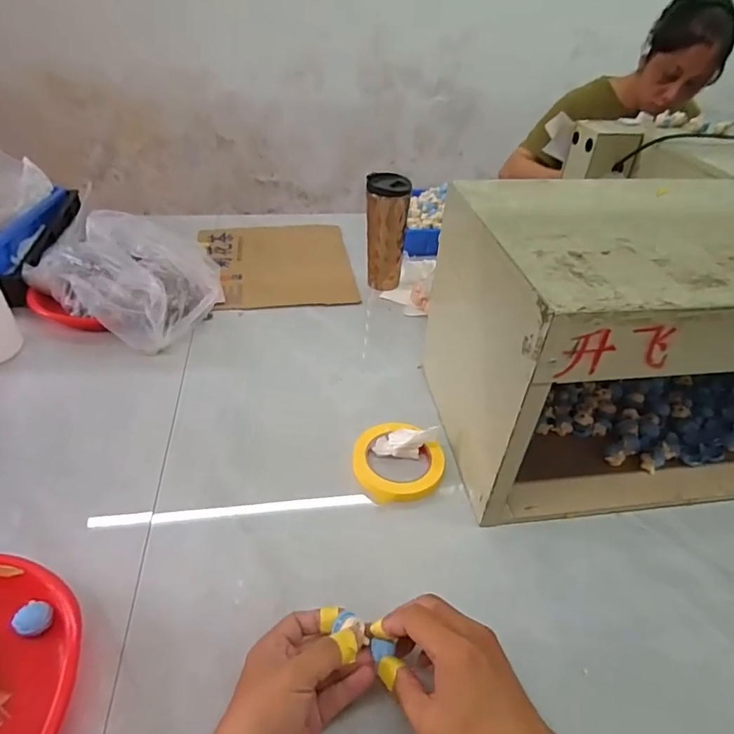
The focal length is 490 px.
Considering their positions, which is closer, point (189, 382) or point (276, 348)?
point (189, 382)

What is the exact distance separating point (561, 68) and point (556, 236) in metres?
1.988

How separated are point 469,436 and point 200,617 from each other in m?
0.330

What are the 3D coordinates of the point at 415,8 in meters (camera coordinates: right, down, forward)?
(0.178, -1.309, 1.784)

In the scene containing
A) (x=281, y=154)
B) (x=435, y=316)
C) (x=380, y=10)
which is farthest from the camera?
(x=281, y=154)

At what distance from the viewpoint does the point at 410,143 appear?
2078 mm

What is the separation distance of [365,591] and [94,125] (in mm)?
1997

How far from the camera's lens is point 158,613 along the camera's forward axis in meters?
0.453

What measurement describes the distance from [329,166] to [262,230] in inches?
47.00

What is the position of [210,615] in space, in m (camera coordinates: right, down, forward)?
(-0.145, 0.230, 0.451)

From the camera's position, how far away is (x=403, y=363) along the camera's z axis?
744 millimetres

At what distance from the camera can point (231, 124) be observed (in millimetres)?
1986

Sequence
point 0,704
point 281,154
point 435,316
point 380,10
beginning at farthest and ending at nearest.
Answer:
point 281,154
point 380,10
point 435,316
point 0,704

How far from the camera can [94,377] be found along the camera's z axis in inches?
28.36

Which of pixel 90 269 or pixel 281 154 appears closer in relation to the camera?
pixel 90 269

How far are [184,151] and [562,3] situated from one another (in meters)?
1.589

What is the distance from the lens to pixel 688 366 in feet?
1.380

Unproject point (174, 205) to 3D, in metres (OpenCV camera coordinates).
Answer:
(-0.821, -0.686, 2.080)

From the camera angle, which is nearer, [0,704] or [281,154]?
[0,704]

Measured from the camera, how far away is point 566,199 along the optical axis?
547 millimetres

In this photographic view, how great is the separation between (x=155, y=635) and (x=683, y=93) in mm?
1380

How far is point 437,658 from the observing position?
0.345m

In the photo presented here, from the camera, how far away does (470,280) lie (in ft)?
1.715
